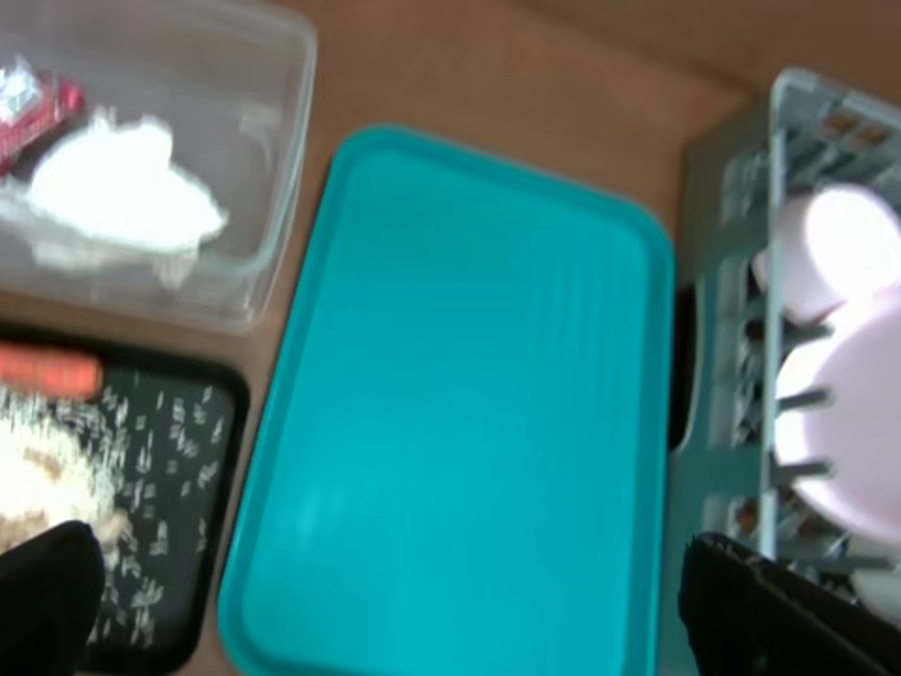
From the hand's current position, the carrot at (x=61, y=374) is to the left.
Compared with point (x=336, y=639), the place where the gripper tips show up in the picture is higher.
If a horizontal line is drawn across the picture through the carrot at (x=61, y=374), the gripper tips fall below it.
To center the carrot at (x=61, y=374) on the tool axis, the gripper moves 21cm to the left and 11cm down.
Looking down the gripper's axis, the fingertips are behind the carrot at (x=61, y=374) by 26cm.
